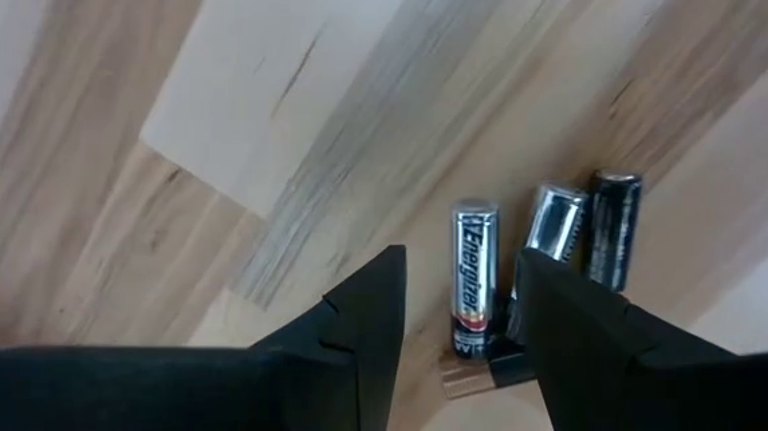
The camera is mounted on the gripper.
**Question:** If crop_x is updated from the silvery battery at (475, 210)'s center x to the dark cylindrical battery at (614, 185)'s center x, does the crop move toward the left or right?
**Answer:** right

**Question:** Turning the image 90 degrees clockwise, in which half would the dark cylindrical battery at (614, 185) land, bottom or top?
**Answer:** bottom

